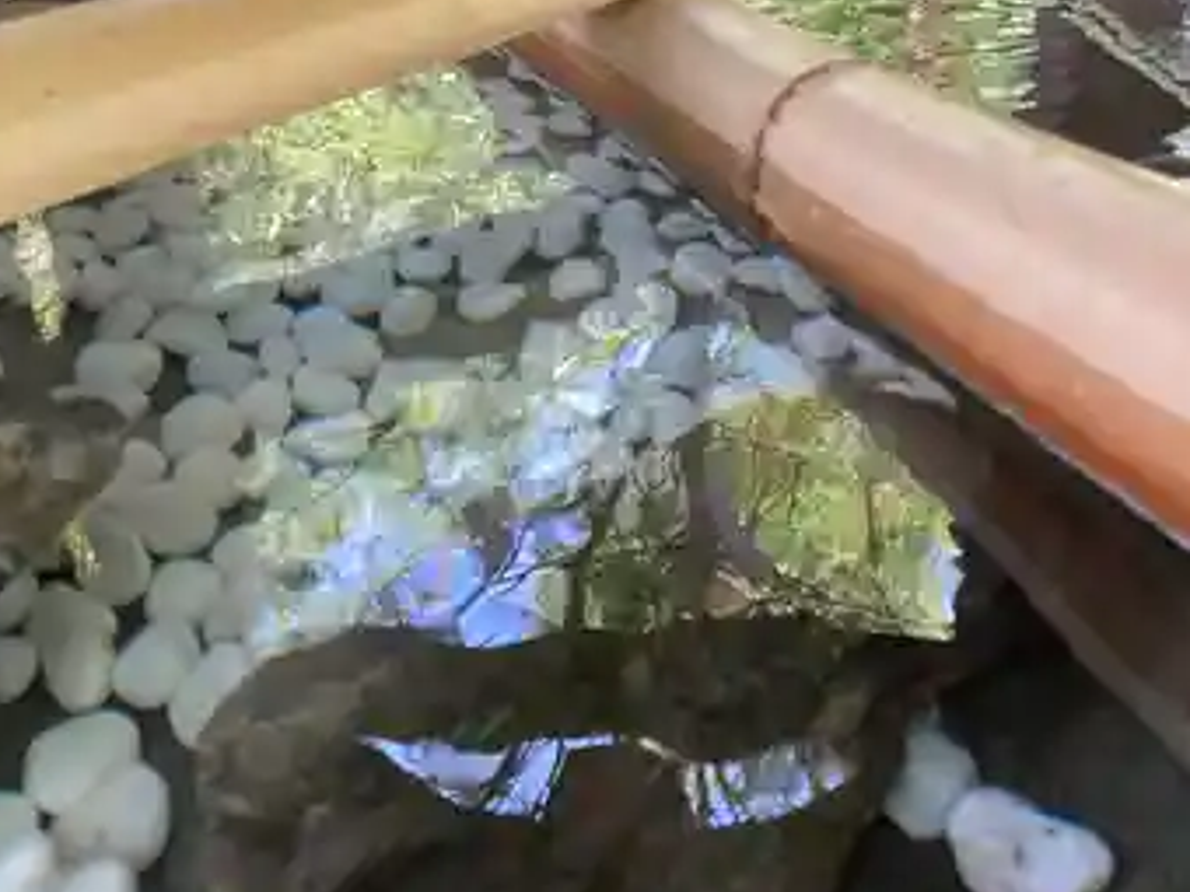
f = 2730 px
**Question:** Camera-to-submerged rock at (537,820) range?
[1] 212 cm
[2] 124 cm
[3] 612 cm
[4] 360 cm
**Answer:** [2]

